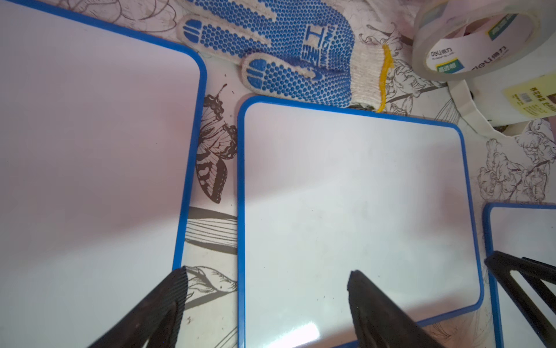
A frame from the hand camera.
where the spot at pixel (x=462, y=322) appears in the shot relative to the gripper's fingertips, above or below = below
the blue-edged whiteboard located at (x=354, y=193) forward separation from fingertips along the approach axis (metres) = 0.10
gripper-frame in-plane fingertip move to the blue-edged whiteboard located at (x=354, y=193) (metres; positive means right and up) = [0.09, -0.02]
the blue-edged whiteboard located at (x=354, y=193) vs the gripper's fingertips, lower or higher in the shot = higher
